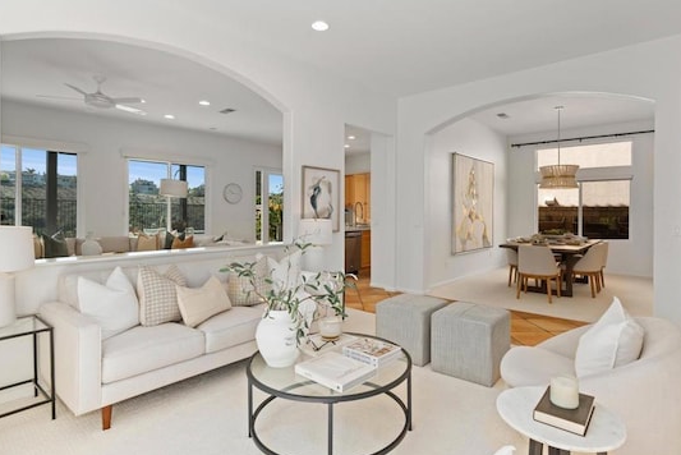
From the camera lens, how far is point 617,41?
377cm

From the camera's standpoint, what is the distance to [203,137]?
840cm

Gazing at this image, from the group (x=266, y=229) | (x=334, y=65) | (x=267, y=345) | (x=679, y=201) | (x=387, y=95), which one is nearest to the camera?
(x=267, y=345)

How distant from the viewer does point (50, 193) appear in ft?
21.5

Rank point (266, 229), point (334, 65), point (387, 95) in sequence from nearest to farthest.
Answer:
point (334, 65), point (387, 95), point (266, 229)

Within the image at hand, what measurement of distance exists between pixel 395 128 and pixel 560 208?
4.51 metres

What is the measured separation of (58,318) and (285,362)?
1.47 meters

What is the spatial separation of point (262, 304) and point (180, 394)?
91 cm

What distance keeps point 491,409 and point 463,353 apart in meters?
0.49

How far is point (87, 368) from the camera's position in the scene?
2260 mm

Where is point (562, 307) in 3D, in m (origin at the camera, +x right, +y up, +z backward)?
(2.88, -1.03, -4.89)

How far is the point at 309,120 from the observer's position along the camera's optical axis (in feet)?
15.2

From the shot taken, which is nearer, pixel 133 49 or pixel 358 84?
pixel 133 49

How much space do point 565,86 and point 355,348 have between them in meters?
3.96

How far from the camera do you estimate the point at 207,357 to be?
278 cm

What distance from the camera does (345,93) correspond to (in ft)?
16.6

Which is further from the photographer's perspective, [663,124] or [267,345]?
[663,124]

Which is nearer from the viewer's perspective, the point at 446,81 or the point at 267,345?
the point at 267,345

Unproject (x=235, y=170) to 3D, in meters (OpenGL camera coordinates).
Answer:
(-2.35, 1.30, -8.95)

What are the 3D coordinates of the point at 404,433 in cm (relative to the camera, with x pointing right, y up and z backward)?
(36, -114, -214)

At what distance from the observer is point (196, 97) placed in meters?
5.89

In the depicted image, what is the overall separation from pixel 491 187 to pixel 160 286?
6787 millimetres

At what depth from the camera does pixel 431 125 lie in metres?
5.58
